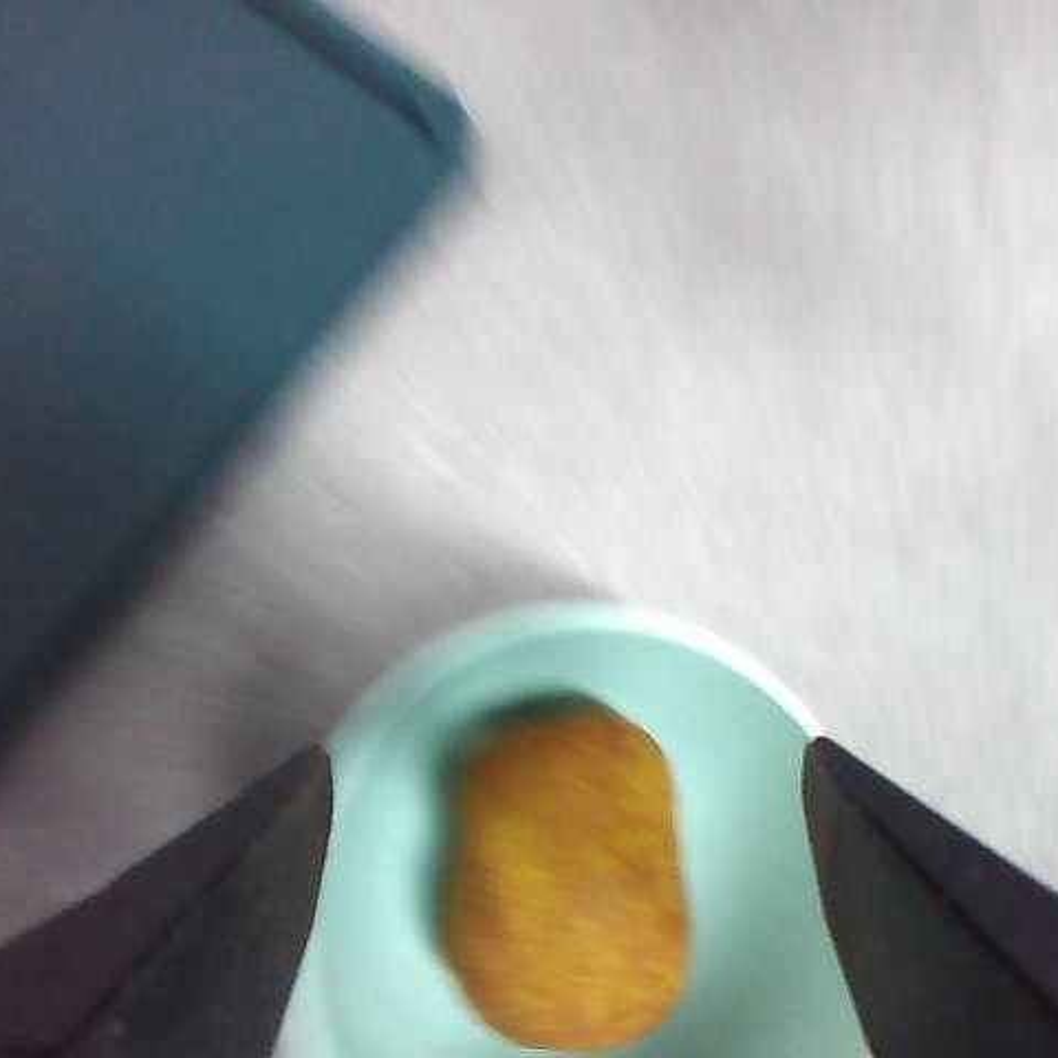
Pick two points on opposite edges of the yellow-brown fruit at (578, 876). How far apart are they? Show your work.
Real size ≈ 5.1 cm
Opposite edges: (444, 876), (682, 876)
Size in the image = 682 − 444 = 238 px
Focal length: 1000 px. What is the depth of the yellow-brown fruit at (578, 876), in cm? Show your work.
Depth = focal length × real size ÷ size in the image = 1000 × 5.1 ÷ 238 = 21.4 cm
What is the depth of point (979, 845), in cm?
9.4
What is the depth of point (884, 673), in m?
0.277
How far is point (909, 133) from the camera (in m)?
0.332
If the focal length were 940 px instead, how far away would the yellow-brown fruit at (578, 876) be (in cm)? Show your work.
Depth = focal length × real size ÷ size in the image = 940 × 5.1 ÷ 238 = 20.1 cm
